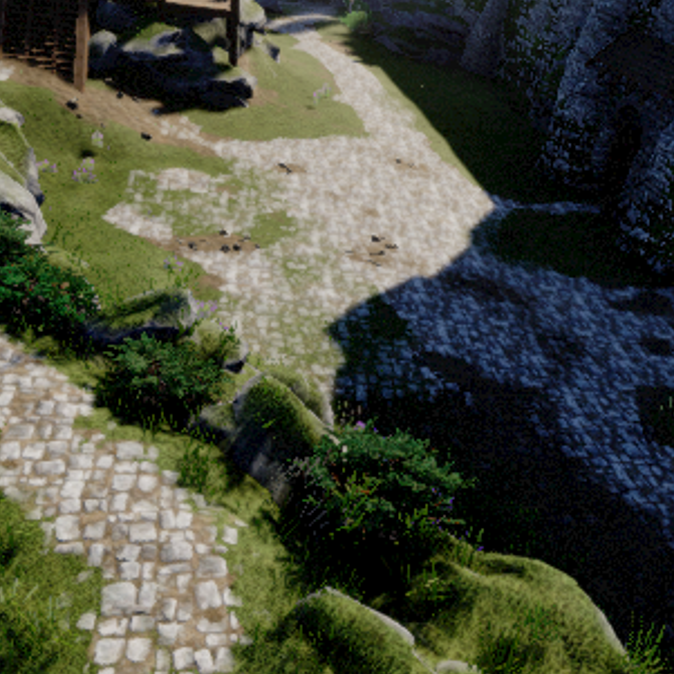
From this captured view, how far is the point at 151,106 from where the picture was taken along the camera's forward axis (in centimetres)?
3099

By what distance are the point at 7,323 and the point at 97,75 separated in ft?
66.6

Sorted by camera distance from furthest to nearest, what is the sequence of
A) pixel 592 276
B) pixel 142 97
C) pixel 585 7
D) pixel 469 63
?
pixel 469 63
pixel 585 7
pixel 142 97
pixel 592 276

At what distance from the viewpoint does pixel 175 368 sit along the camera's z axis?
1236cm

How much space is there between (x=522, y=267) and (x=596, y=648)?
1801 centimetres

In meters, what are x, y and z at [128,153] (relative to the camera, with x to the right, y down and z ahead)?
(-7.54, -6.46, 27.83)

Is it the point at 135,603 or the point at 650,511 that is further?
the point at 650,511

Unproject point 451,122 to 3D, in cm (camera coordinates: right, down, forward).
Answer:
(602, -1084, 3924)

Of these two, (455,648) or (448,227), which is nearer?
(455,648)

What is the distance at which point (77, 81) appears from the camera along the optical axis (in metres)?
29.4

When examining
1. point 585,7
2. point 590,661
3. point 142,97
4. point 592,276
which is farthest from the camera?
point 585,7

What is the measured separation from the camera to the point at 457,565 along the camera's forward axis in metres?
9.82

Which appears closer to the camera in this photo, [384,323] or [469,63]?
[384,323]

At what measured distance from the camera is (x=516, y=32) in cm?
4843

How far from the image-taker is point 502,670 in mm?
8247

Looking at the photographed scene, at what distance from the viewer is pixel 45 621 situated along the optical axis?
8182 mm

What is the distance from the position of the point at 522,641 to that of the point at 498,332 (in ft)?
41.5

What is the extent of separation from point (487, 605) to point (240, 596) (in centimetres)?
327

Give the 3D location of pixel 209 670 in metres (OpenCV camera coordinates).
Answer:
(-1.48, 3.87, 7.85)

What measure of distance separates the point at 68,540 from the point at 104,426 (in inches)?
98.5

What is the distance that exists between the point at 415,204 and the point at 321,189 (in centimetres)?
356

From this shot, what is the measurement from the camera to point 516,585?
30.5ft

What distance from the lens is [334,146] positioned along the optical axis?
32608mm
